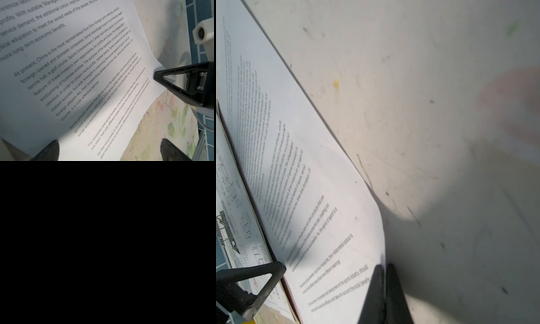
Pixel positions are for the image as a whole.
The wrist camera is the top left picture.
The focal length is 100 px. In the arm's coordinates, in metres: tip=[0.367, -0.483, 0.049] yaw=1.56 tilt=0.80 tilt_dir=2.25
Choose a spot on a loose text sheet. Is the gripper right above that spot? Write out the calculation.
Loose text sheet: pixel (77, 63)
Where the gripper would land: (90, 130)
Error right in the image ≈ -0.016 m
Error up in the image ≈ 0.071 m
Image right, in the arm's axes = (cos(yaw), sin(yaw)) = (cos(1.56), sin(1.56)) = (0.011, 1.000)
Image up, in the arm's axes = (-sin(yaw), cos(yaw)) = (-1.000, 0.011)
Move = error right × image right + error up × image up = -0.016 × (0.011, 1.000) + 0.071 × (-1.000, 0.011) = (-0.071, -0.015) m
Goal = tip + move = (0.367, -0.483) + (-0.071, -0.015) = (0.296, -0.498) m
Distance to move = √((-0.071)² + (-0.015)²) = 0.073 m
Lined up (within 0.02 m)? 0.073 ≥ 0.02, so no
